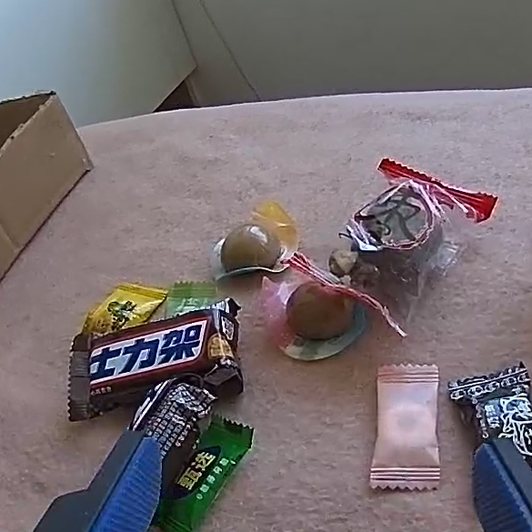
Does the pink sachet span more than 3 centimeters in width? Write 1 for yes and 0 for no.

0

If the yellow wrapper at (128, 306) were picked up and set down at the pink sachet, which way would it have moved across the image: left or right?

Right.

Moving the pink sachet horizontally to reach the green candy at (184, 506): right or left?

Left.

